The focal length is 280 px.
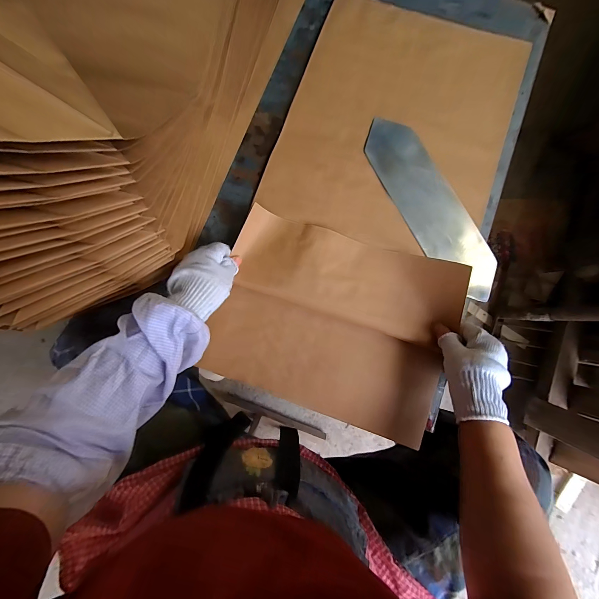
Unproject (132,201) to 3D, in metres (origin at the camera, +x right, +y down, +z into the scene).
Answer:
(-0.190, -0.112, 0.316)

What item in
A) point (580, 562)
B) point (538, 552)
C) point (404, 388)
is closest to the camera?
point (538, 552)

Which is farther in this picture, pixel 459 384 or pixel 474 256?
pixel 474 256

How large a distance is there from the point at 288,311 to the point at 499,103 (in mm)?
522

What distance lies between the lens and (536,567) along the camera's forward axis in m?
0.262

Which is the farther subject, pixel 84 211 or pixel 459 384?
pixel 459 384

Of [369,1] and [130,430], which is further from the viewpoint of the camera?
[369,1]

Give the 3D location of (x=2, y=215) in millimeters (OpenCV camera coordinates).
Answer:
(-289, -82, 270)

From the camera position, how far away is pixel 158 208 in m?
0.347

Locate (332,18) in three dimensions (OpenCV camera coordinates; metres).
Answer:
(0.060, -0.505, 0.499)

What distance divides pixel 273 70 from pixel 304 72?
5.6cm

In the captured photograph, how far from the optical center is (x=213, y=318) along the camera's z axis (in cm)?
40.9

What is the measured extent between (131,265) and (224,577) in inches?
13.31

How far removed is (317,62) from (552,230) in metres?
0.976

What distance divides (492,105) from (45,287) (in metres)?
0.736

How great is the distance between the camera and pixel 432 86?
503 mm

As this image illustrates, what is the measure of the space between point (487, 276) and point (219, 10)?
2.077 feet

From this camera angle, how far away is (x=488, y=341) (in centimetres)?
35.9

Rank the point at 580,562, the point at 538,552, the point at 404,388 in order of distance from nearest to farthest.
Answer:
the point at 538,552, the point at 404,388, the point at 580,562

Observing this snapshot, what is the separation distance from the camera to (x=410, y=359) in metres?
0.414

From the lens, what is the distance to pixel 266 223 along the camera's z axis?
1.412 ft

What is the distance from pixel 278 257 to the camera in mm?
425

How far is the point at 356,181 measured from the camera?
456 mm
